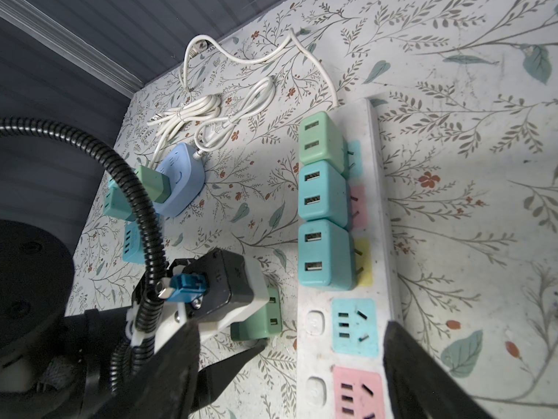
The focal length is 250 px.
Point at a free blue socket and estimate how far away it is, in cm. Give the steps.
Location: (354, 328)
Endpoints: (332, 328), (377, 327)
Apparent span = √((377 − 332)² + (328 − 327)²) = 45 px
Physical span ≈ 3.2 cm
Distance from the camera = focal length × physical span / apparent span = 250 × 3.2 / 45 = 17.8 cm
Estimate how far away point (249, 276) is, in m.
0.164
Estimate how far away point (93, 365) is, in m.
0.150
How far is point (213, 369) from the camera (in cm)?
18.1
